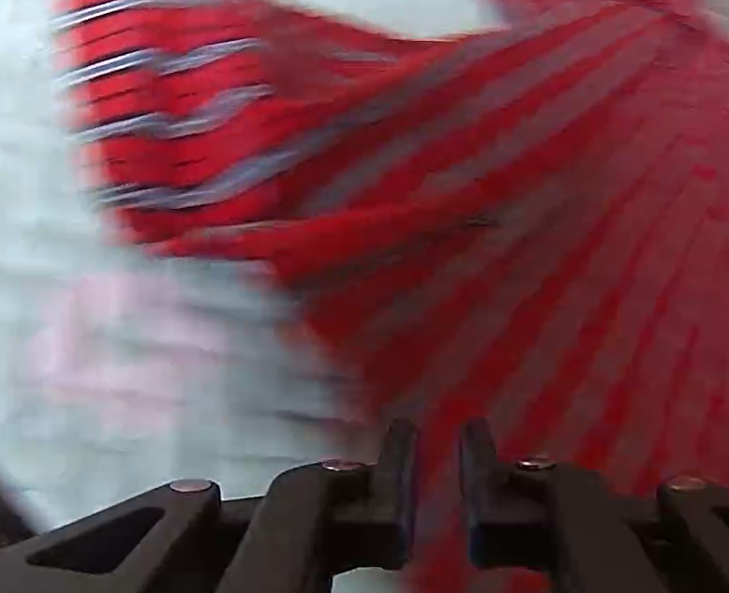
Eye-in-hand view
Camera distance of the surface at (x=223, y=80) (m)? About 0.252 m
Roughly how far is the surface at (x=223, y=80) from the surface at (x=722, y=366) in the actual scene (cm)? About 28.4 cm
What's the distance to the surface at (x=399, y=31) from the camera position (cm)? About 37.9 cm
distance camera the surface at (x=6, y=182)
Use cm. About 19.7 cm
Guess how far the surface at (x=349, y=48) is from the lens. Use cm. About 31.5 cm
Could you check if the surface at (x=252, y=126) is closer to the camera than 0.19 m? No
